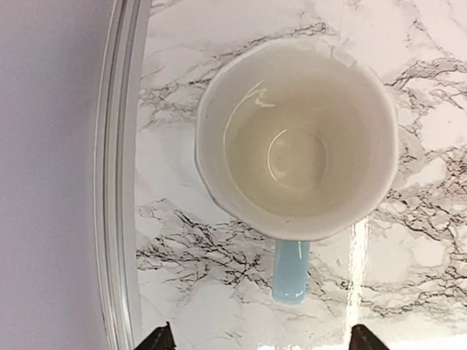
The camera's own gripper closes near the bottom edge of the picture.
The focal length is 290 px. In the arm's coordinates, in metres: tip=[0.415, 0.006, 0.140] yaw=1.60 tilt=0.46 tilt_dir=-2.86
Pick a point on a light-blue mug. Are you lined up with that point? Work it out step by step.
Light-blue mug: at (296, 141)
Spot straight below the gripper: (282, 259)
Gap right in the image ≈ 0.013 m
Gap up in the image ≈ 0.091 m
Image right, in the arm's axes = (cos(yaw), sin(yaw)) = (cos(1.60), sin(1.60)) = (-0.029, 1.000)
Image up, in the arm's axes = (-sin(yaw), cos(yaw)) = (-1.000, -0.029)
Move = gap right × image right + gap up × image up = 0.013 × (-0.029, 1.000) + 0.091 × (-1.000, -0.029) = (-0.091, 0.010) m
Goal = tip + move = (0.415, 0.006) + (-0.091, 0.010) = (0.324, 0.016) m
Distance to move = √((-0.091)² + 0.010²) = 0.092 m
Lined up (within 0.02 m)? 0.092 ≥ 0.02, so no
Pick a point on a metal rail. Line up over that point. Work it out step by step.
Metal rail: at (118, 168)
Spot straight below the gripper: (282, 259)
Gap right in the image ≈ -0.146 m
Gap up in the image ≈ 0.078 m
Image right, in the arm's axes = (cos(yaw), sin(yaw)) = (cos(1.60), sin(1.60)) = (-0.029, 1.000)
Image up, in the arm's axes = (-sin(yaw), cos(yaw)) = (-1.000, -0.029)
Move = gap right × image right + gap up × image up = -0.146 × (-0.029, 1.000) + 0.078 × (-1.000, -0.029) = (-0.074, -0.148) m
Goal = tip + move = (0.415, 0.006) + (-0.074, -0.148) = (0.341, -0.142) m
Distance to move = √((-0.074)² + (-0.148)²) = 0.165 m
Already lined up (within 0.02 m)? 0.165 ≥ 0.02, so no
